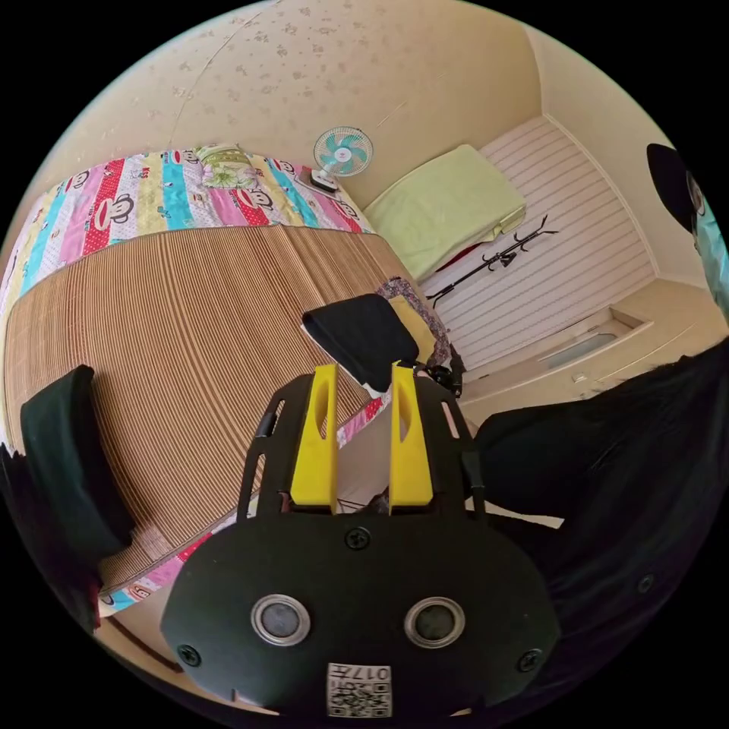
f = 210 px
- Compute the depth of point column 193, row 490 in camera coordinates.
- I'd say 31.7 cm.
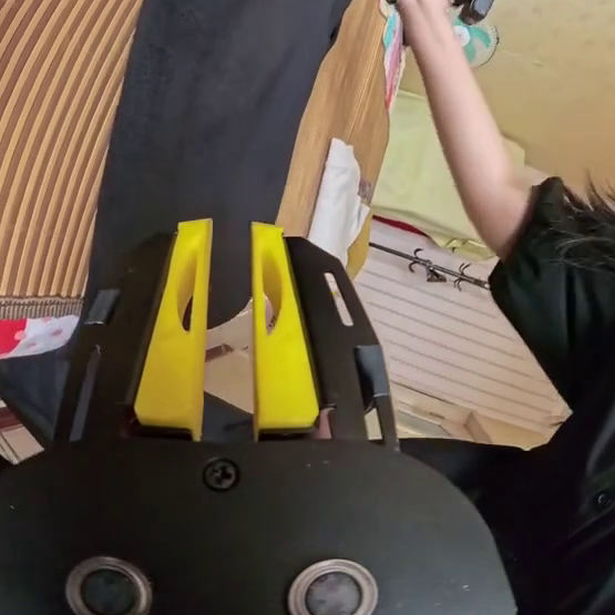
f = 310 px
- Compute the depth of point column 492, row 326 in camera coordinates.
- I'd say 259.2 cm.
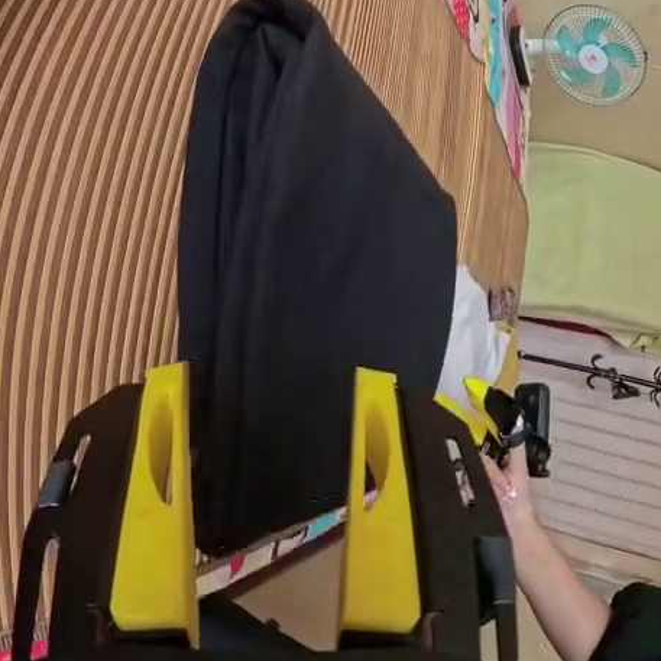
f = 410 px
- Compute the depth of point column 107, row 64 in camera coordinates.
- I'd say 17.3 cm.
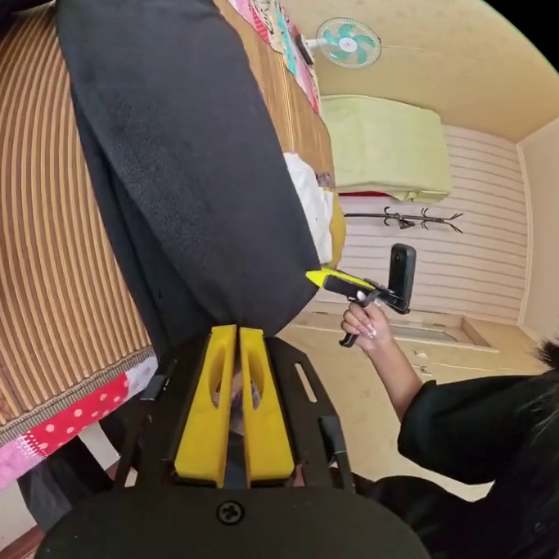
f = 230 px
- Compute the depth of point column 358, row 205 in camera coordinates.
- I'd say 245.5 cm.
